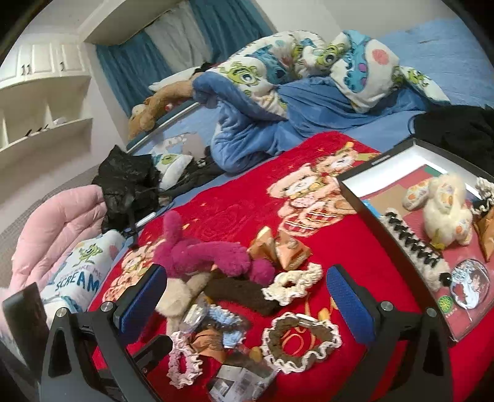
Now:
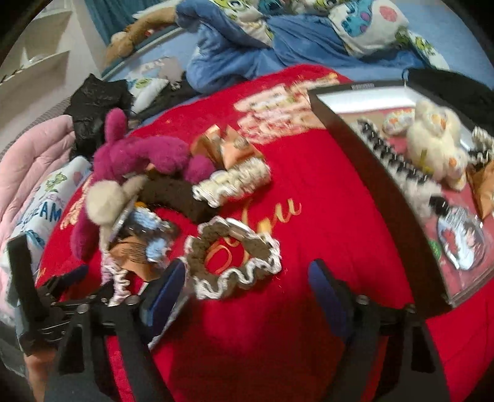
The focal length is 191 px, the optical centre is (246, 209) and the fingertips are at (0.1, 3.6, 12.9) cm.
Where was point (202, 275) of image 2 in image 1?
[285, 357]
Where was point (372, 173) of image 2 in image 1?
[399, 258]
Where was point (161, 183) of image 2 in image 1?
[230, 284]
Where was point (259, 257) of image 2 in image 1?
[327, 340]
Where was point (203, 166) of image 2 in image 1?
[265, 268]
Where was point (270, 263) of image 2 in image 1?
[334, 342]
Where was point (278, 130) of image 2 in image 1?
[316, 220]
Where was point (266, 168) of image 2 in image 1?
[320, 270]
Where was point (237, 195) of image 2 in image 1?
[302, 295]
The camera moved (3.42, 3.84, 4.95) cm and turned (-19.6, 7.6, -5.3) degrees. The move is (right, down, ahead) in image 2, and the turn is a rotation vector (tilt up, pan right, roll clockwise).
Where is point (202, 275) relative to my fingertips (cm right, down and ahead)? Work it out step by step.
Match in image 1: (285, 357)
Lens distortion: too large to triangulate
Estimated depth ≈ 11.9 cm
Right of the camera ≈ -2.9 cm
Down from the camera ≈ 4.4 cm
Offset = (right, down, depth) - fingertips = (-2.9, 4.4, 11.9) - (0.1, 3.6, 12.9) = (-3.0, 0.8, -1.0) cm
Is that point where the fingertips would close? maybe
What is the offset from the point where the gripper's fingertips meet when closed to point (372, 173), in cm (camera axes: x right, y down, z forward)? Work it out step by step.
Match in image 1: (399, 258)
Lens distortion: too large to triangulate
Estimated depth ≈ 12.7 cm
Right of the camera ≈ 10.2 cm
Down from the camera ≈ -2.9 cm
Offset = (right, down, depth) - fingertips = (10.2, -2.9, 12.7) - (0.1, 3.6, 12.9) = (10.1, -6.5, -0.2) cm
Is that point where the fingertips would close? no
